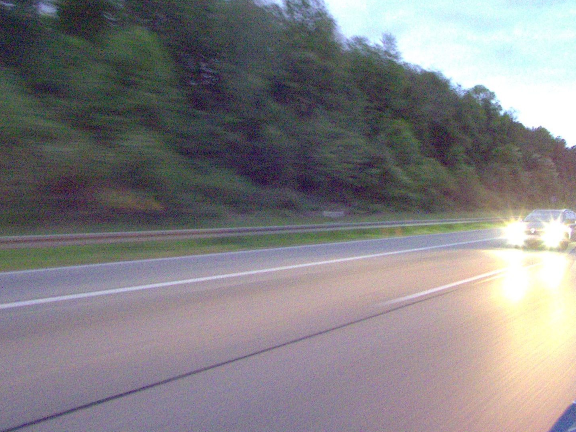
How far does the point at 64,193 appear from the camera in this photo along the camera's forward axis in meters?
21.9

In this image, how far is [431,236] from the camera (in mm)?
21372

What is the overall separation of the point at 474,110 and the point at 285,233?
65.1 metres

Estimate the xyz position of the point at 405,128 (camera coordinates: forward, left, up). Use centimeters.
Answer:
(4887, -1422, 1030)

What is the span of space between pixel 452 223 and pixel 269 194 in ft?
43.7

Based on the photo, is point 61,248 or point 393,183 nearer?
point 61,248

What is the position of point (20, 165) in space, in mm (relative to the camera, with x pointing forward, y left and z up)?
(17542, 12279, 2243)

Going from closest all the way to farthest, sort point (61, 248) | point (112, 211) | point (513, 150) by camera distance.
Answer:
point (61, 248) < point (112, 211) < point (513, 150)

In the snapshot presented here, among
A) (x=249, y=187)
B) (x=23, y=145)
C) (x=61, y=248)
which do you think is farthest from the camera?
(x=249, y=187)

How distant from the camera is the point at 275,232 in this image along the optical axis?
638 inches

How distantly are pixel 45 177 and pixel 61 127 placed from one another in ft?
14.1

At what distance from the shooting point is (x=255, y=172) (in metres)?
32.1

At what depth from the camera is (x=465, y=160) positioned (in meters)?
58.9

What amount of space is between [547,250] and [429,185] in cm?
3729

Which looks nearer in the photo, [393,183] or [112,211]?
[112,211]

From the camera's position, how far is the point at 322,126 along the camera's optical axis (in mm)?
37705

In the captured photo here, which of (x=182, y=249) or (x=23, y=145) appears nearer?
(x=182, y=249)

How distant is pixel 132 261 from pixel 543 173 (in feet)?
281

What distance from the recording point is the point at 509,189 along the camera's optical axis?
219ft

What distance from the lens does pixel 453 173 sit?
53.9m

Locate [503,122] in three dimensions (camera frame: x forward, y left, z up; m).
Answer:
(74.07, -38.95, 16.47)

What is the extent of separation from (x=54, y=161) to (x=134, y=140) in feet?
14.1

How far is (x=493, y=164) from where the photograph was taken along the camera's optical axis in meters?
65.3
